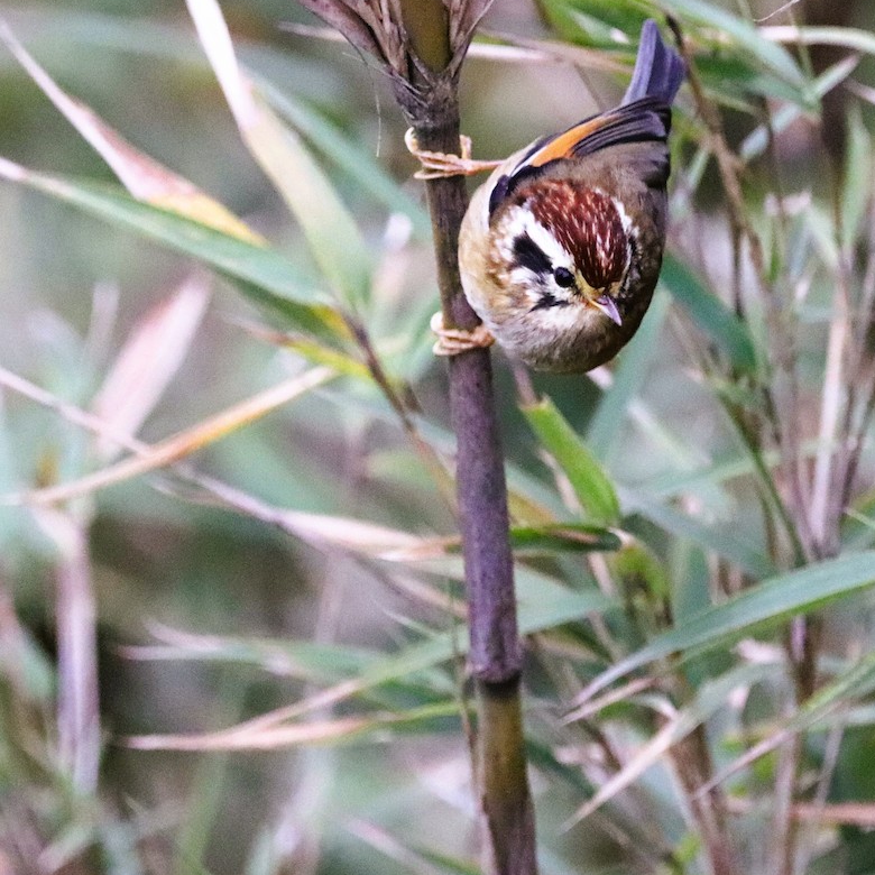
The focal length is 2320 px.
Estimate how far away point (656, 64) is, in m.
0.488
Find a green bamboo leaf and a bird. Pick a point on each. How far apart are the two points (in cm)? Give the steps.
Green bamboo leaf: at (828, 590), depth ≈ 44.3 cm
Bird: at (577, 227), depth ≈ 50.2 cm
Difference in the image plane ≈ 8.6 cm
Depth difference = 50.2 - 44.3 = 5.9 cm
Straight-line distance = sqrt(difference in the image plane^2 + depth difference^2) = sqrt(8.6^2 + 5.9^2) = 10.4 cm
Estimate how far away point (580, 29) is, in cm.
50.1
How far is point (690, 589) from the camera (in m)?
0.531
